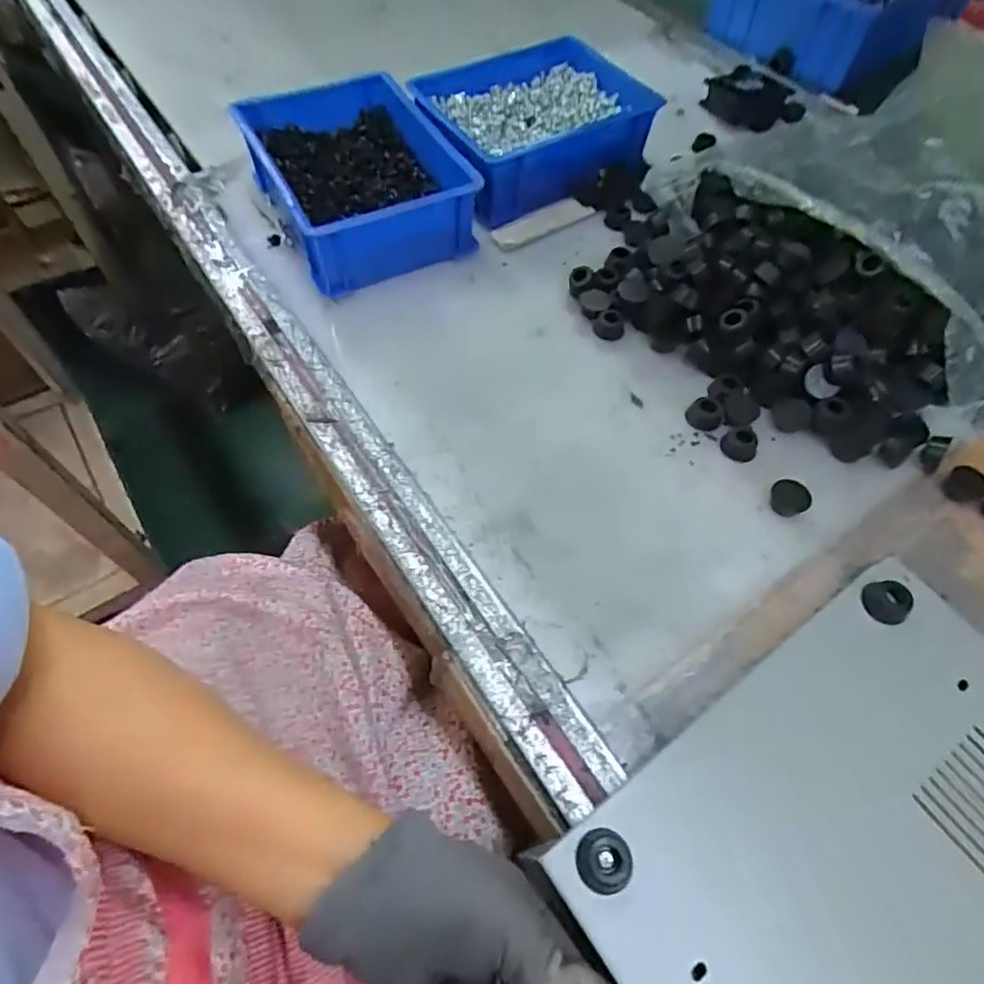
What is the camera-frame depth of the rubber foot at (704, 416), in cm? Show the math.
Opposite edges: (685, 414), (723, 414)
True span across the view: about 2.8 cm
Apparent span = 723 - 685 = 38 px
Focal length: about 590 px
Depth = focal length * true span / apparent span = 590 * 2.8 / 38 = 43.5 cm
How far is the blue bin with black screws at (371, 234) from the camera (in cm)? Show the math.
Opposite edges: (286, 231), (476, 170)
True span across the view: about 17.3 cm
Apparent span = sqrt((476 - 286)^2 + (231 - 170)^2) = 200 px
Depth = focal length * true span / apparent span = 590 * 17.3 / 200 = 51.0 cm
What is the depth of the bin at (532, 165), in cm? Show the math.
Opposite edges: (476, 197), (664, 103)
True span across the view: about 20.4 cm
Apparent span = sqrt((664 - 476)^2 + (197 - 103)^2) = 210 px
Depth = focal length * true span / apparent span = 590 * 20.4 / 210 = 57.3 cm
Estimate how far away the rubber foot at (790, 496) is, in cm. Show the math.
Opposite edges: (769, 499), (812, 499)
True span across the view: about 2.9 cm
Apparent span = 812 - 769 = 43 px
Depth = focal length * true span / apparent span = 590 * 2.9 / 43 = 39.8 cm
